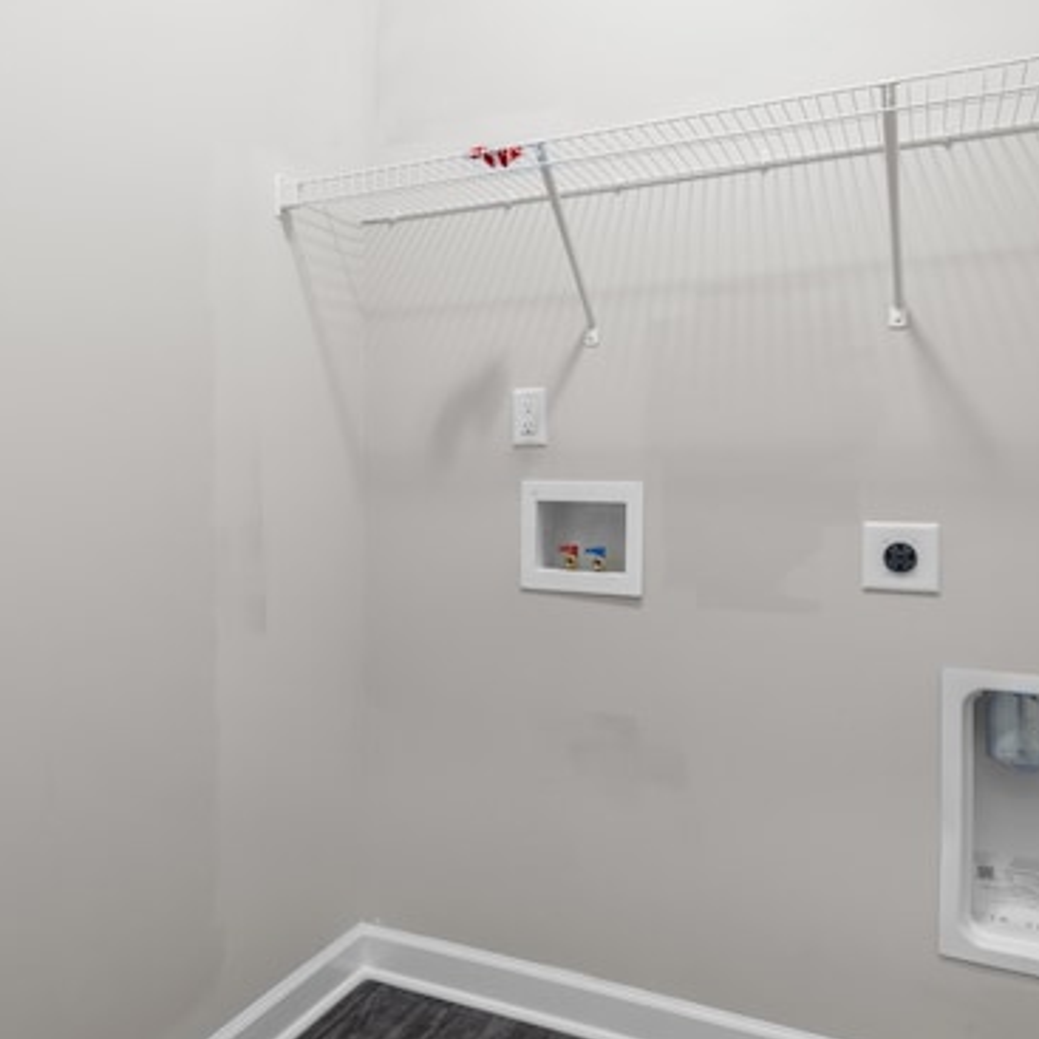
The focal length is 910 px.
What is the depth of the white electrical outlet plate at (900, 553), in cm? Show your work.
Endpoints: (861, 557), (940, 557)
True size ≈ 13.2 cm
Size in pixels = 940 − 861 = 79 px
Distance from the camera = focal length × true size ÷ size in pixels = 910 × 13.2 ÷ 79 = 152.1 cm
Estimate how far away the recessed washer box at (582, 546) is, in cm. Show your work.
Endpoints: (520, 539), (644, 539)
True size ≈ 24.7 cm
Size in pixels = 644 − 520 = 124 px
Distance from the camera = focal length × true size ÷ size in pixels = 910 × 24.7 ÷ 124 = 181.3 cm
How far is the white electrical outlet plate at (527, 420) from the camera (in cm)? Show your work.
Endpoints: (530, 386), (529, 447)
True size ≈ 12.2 cm
Size in pixels = √((530 − 529)² + (447 − 386)²) = 61 px
Distance from the camera = focal length × true size ÷ size in pixels = 910 × 12.2 ÷ 61 = 182.0 cm
